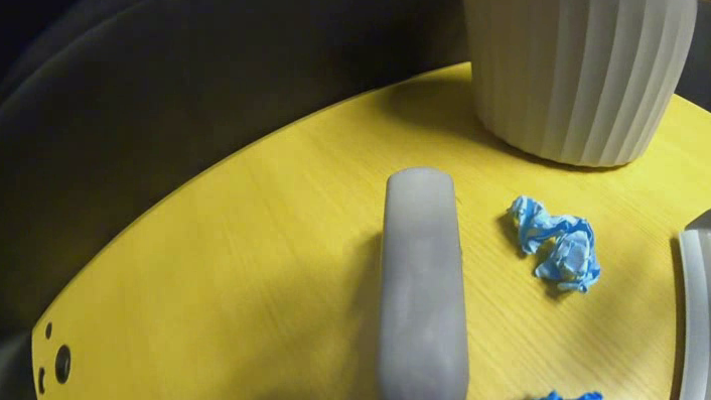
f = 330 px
In this image, which is closer: point (187, 350) or point (597, 370)?
[1] point (597, 370)
[2] point (187, 350)
Answer: 1
What is the depth value of point (333, 225)?
[1] 21.9 cm
[2] 14.8 cm
Answer: 1
Give me the range from the camera to point (565, 132).
[1] 37.7 cm
[2] 19.6 cm
[3] 72.8 cm
[4] 10.1 cm
Answer: 2
Give the depth of point (591, 362) relative to the camera.
[1] 10.8 cm
[2] 6.4 cm
[3] 18.2 cm
Answer: 1
Camera-to-point (522, 308) range?
[1] 8.7 cm
[2] 14.1 cm
[3] 5.3 cm
Answer: 2
Point (572, 347) — depth?
[1] 19.3 cm
[2] 11.7 cm
[3] 31.7 cm
Answer: 2
need distance point (597, 370) to point (187, 350)
[1] 116.2 cm
[2] 253.5 cm
[3] 53.2 cm
[4] 24.4 cm
Answer: 4
